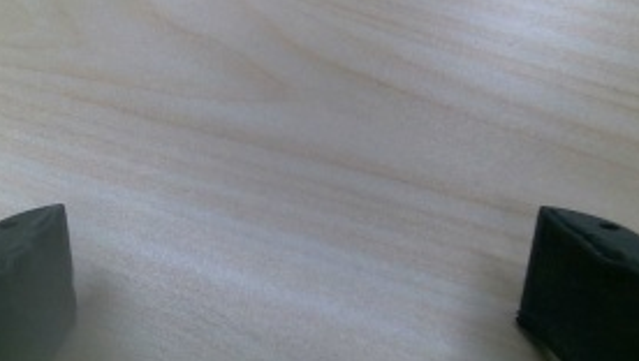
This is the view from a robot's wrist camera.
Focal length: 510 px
the depth at the spot at pixel [72, 188]? Report lengths in cm. Digits only.
Answer: 10.6
Say the depth of the spot at pixel [357, 15]. Report lengths in cm. Digits only.
Answer: 14.1
What's the camera depth reading for the spot at pixel [406, 325]? Report lengths in cm. Digits only.
Answer: 10.1
Are the camera and the spot at pixel [137, 276] separated by more than 4 cm? Answer yes or no.
Answer: yes
what depth is the spot at pixel [107, 86] at
Report lengths in cm. Digits only.
Answer: 12.1
For this image, determine the depth of the spot at pixel [582, 114]. Report lengths in cm. Digits only.
Answer: 13.2
Guess how far the spot at pixel [225, 144] is from the lens. Report lengths in cm. Digits only.
Answer: 11.6
